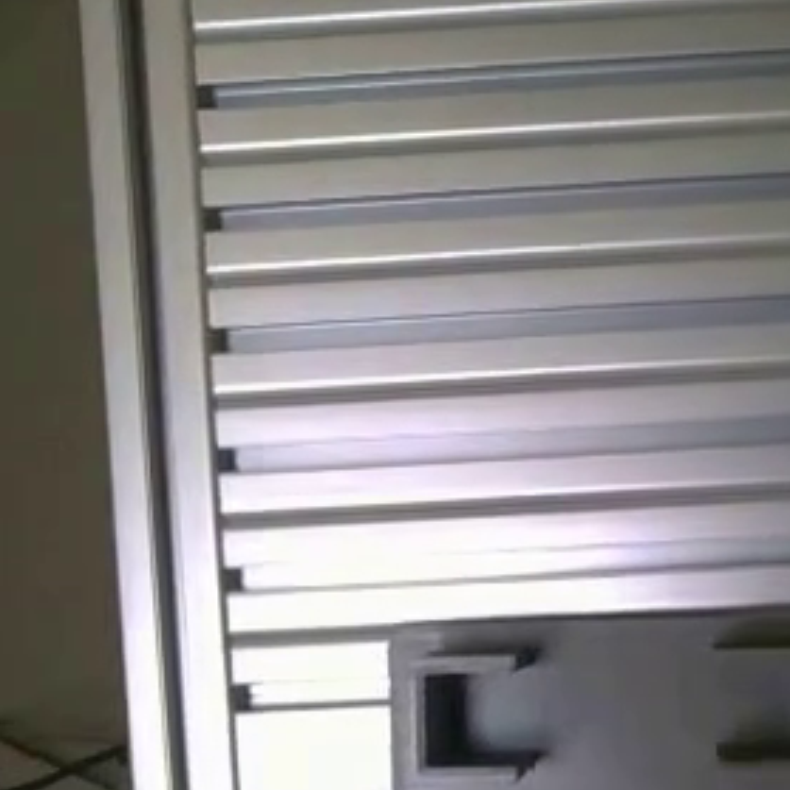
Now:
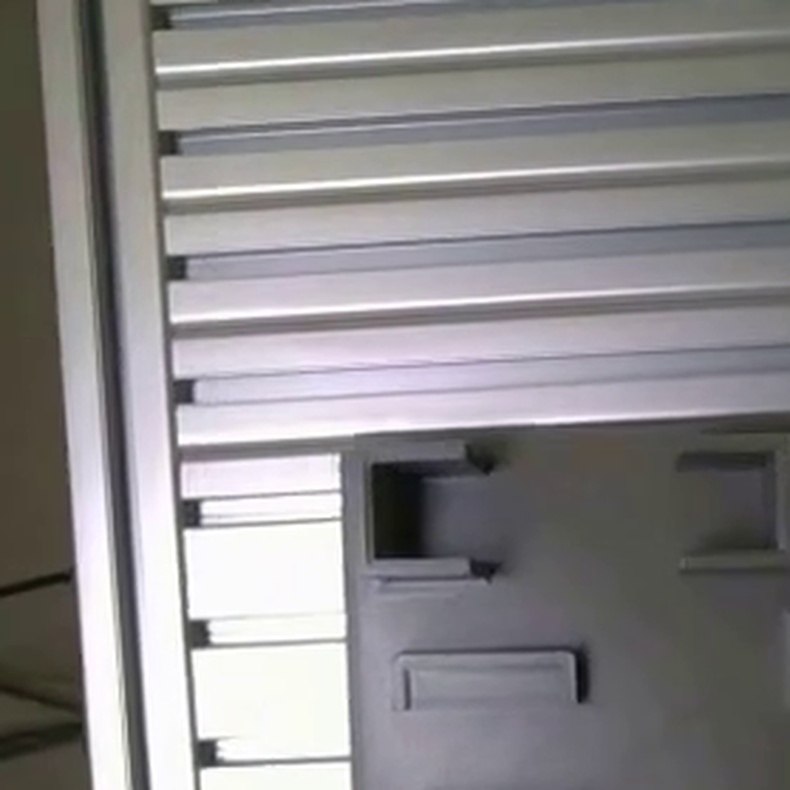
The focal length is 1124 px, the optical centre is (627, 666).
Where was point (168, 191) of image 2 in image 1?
[219, 385]
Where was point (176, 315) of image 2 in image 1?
[227, 506]
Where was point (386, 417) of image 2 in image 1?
[430, 606]
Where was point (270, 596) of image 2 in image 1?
[317, 778]
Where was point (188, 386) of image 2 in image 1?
[238, 574]
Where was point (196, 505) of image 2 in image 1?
[247, 689]
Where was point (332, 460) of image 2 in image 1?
[379, 647]
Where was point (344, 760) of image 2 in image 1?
out of view
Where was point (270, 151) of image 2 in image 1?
[315, 347]
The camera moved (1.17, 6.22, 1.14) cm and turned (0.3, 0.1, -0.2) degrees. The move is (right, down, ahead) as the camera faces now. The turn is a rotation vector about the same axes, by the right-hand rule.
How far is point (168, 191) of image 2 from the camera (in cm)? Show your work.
Same point in image 1: (219, 385)
Lens distortion: small
Without the rotation = (219, 385) rotated by (-0.3, -0.1, 0.2) degrees = (218, 390)
Shift in y = 390 - 191 = 199 px
Pixels from centre = 390 - 666 = -276 px
Depth = (focal length * move down - pixels from centre * move ahead) / shift = (1124 * 6.22 - (-276) * 1.14) / 199 = (6991.28 - (-314.64)) / 199 = 7305.92 / 199 = 36.7 cm
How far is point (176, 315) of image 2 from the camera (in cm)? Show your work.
Same point in image 1: (227, 506)
Lens distortion: small
Without the rotation = (227, 506) rotated by (-0.3, -0.1, 0.2) degrees = (226, 511)
Shift in y = 511 - 315 = 196 px
Pixels from centre = 511 - 666 = -155 px
Depth = (focal length * move down - pixels from centre * move ahead) / shift = (1124 * 6.22 - (-155) * 1.14) / 196 = (6991.28 - (-176.7)) / 196 = 7167.98 / 196 = 36.6 cm
